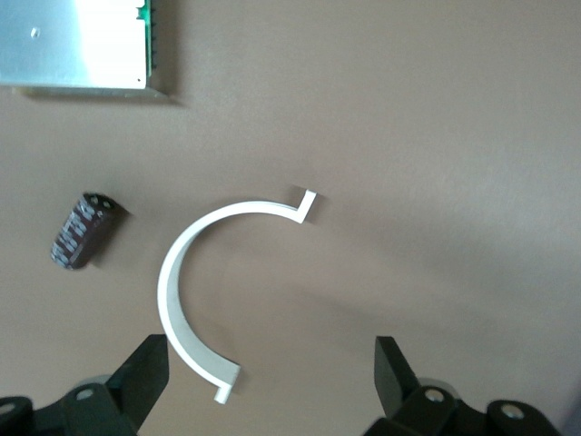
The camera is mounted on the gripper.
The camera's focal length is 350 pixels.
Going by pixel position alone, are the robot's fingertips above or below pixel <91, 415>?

above

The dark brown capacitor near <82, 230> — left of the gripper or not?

yes

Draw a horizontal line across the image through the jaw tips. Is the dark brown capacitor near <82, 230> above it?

yes

